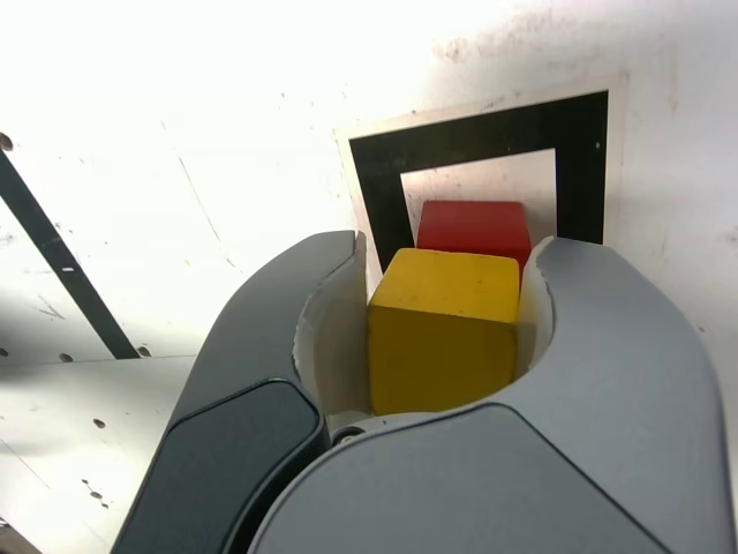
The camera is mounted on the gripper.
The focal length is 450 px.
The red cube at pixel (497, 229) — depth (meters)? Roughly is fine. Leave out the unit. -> 0.16
